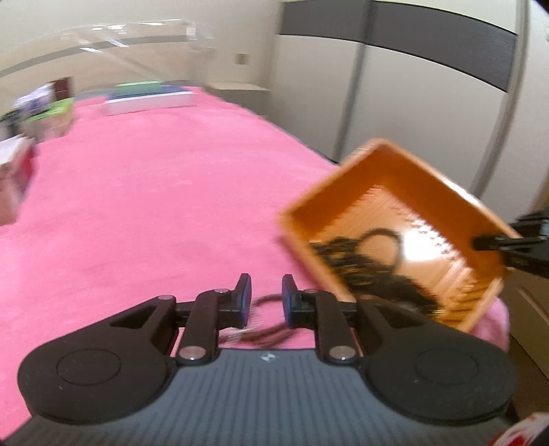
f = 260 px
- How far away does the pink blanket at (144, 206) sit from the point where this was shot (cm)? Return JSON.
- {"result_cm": 36.9}
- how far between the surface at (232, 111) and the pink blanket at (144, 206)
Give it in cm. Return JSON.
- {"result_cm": 63.1}
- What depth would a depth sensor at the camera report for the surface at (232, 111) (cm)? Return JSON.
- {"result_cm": 87.8}
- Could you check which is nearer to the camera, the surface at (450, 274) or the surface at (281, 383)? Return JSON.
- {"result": "surface at (281, 383)"}
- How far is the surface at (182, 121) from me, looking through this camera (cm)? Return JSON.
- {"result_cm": 73.5}
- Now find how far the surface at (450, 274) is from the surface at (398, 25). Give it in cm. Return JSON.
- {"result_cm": 135.2}
